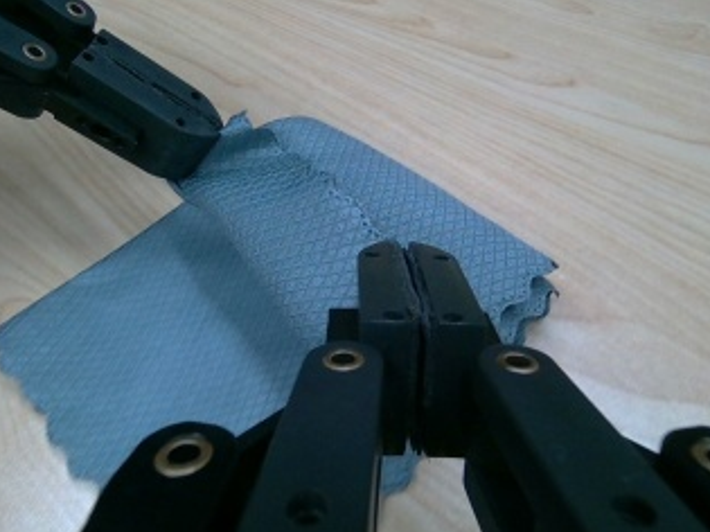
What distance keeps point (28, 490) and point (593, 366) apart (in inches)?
6.42

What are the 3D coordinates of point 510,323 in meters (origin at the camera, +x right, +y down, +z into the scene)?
(0.044, 0.016, 0.138)

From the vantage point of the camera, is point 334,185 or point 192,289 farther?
point 192,289

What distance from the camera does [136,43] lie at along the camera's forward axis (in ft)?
0.84

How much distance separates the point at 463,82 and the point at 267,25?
0.11m

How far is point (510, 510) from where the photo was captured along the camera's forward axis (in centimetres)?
6.5

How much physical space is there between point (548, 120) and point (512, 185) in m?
0.04

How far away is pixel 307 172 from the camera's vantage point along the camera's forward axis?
138mm

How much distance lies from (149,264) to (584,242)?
15.2cm

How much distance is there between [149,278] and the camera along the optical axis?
17.1 cm

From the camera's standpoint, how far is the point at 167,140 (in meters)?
0.14

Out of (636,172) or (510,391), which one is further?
(636,172)

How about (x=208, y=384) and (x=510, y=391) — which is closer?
(x=510, y=391)

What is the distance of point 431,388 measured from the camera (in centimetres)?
7.8

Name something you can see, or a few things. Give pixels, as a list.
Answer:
- cloth (258, 278)

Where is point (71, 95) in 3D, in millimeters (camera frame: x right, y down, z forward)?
(-75, -45, 130)

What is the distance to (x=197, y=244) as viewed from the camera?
17.8 centimetres

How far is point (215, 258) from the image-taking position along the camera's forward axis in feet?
0.57
